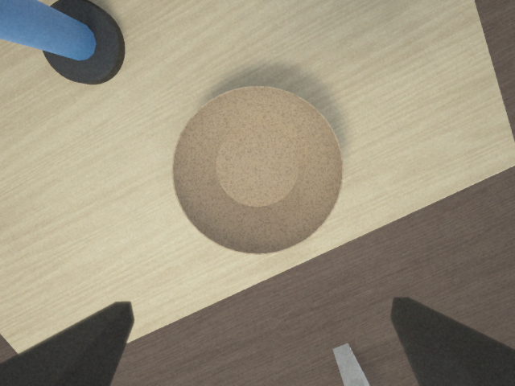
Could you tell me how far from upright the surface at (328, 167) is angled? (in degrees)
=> around 31°
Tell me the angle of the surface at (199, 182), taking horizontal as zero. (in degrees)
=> around 53°
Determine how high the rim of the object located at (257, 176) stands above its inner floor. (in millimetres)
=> around 60 millimeters
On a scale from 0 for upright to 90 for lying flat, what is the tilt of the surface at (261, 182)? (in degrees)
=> around 90°
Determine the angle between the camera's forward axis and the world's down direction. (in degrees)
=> around 15°
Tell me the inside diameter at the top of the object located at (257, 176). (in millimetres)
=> around 187 millimeters
